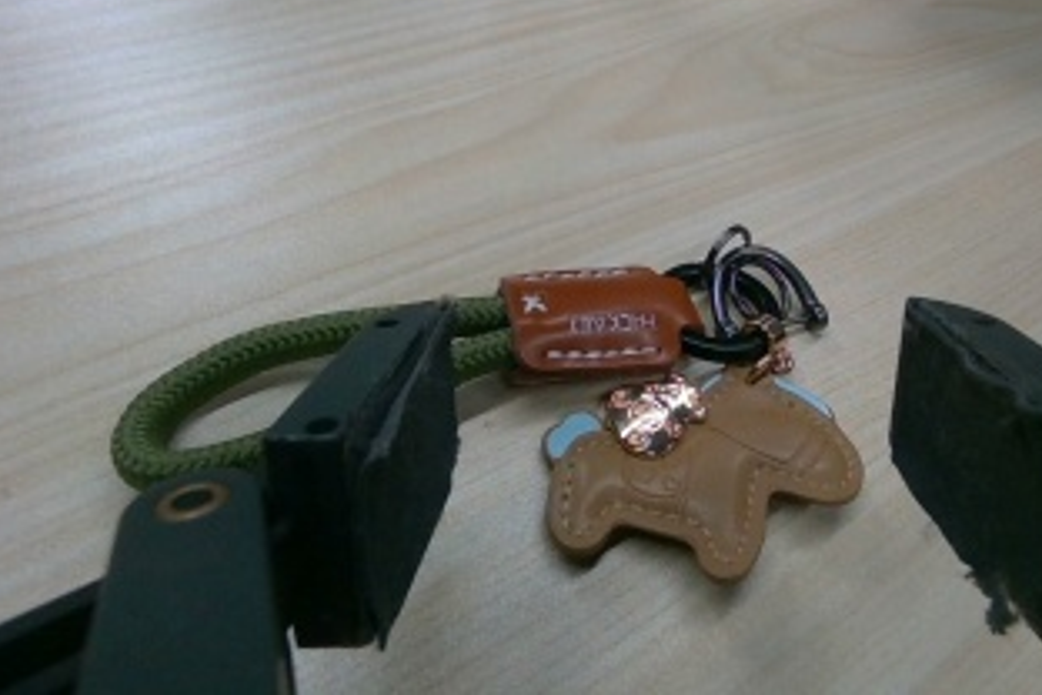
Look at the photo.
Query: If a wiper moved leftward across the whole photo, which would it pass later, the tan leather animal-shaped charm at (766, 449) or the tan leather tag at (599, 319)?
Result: the tan leather tag
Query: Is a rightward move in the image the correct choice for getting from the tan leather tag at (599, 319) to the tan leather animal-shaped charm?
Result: yes
